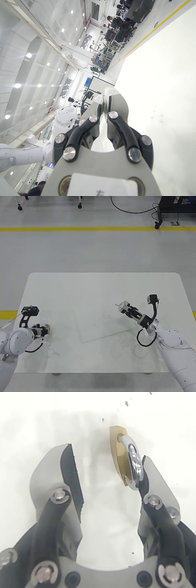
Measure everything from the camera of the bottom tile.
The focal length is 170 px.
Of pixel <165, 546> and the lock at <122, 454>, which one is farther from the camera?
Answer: lock at <122, 454>
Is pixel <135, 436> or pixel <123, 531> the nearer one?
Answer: pixel <135, 436>
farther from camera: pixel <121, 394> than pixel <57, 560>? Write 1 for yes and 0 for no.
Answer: 1
